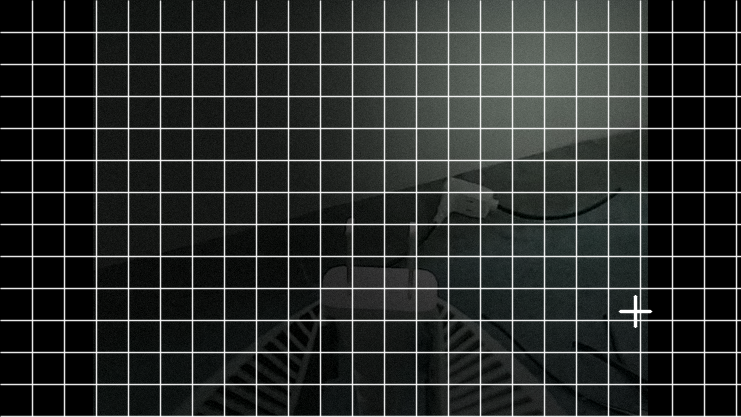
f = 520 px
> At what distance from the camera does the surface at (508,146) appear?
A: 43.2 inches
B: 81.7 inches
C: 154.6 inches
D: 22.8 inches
D
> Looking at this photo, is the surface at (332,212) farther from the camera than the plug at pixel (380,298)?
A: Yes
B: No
A
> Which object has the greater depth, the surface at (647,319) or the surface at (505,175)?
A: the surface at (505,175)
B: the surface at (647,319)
A
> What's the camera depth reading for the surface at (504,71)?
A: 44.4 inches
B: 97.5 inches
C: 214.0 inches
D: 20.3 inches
D
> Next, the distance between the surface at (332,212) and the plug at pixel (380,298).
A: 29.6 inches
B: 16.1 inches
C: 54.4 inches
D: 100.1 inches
B
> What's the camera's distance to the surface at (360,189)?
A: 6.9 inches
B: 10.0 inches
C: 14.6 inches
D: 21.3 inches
D
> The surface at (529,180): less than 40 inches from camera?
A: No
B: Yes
B
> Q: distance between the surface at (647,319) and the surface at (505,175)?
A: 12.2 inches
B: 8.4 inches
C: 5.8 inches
B
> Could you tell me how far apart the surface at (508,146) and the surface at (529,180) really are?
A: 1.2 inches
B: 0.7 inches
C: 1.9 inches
C
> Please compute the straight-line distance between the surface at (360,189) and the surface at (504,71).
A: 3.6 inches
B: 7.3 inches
B
